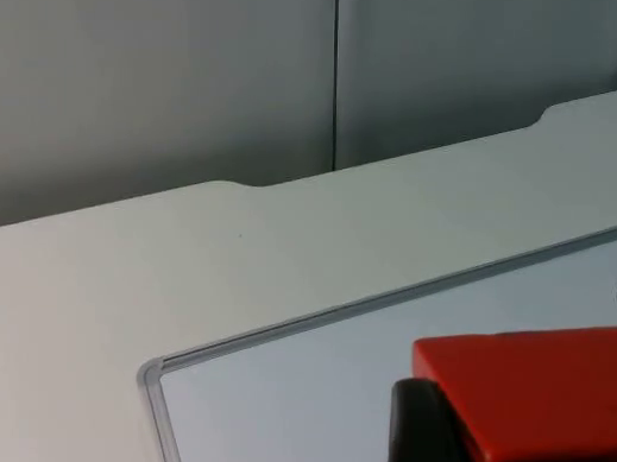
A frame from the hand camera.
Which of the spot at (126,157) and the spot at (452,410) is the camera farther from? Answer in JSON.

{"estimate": "spot at (126,157)"}

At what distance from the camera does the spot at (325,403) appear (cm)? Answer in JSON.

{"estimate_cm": 57.5}

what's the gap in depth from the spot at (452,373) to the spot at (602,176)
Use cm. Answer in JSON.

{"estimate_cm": 67.2}

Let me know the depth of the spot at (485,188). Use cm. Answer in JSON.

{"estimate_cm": 77.8}

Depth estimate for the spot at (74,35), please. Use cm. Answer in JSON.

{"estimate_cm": 68.0}

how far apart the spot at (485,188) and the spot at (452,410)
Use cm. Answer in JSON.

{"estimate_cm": 69.4}

